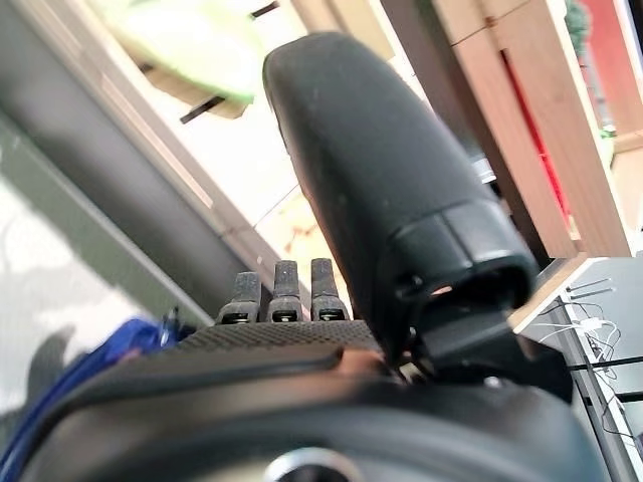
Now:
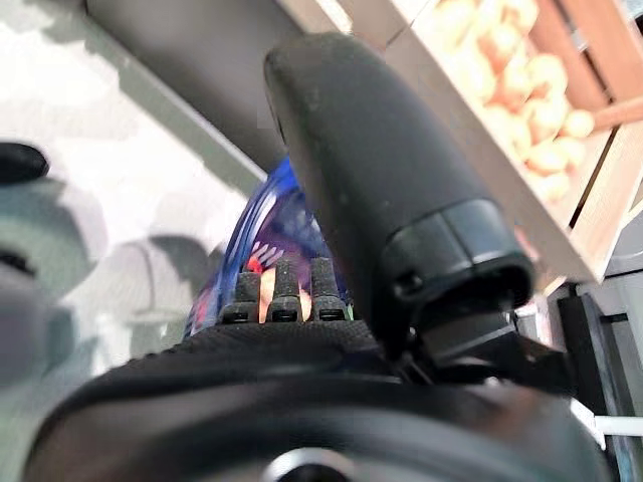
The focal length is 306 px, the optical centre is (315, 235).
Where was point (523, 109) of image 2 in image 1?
hidden
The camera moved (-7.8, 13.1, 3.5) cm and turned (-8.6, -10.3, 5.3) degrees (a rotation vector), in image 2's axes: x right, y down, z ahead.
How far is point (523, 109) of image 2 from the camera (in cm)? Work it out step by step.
Match in image 1: hidden, so can't triangulate
Estimated depth ≈ 45.2 cm
